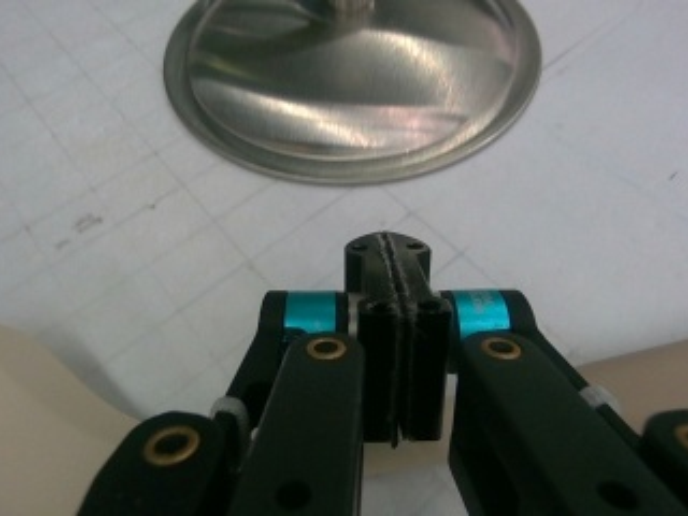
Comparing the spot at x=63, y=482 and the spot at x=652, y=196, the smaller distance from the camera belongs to the spot at x=63, y=482.
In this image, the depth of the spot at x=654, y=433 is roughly 5 cm.
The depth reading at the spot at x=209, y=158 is 16 cm.
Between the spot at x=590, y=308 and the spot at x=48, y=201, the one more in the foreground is the spot at x=590, y=308.
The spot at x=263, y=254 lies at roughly 14 cm from the camera.
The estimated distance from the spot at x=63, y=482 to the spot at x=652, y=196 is 17 cm.
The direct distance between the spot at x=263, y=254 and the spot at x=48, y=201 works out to 8 cm.
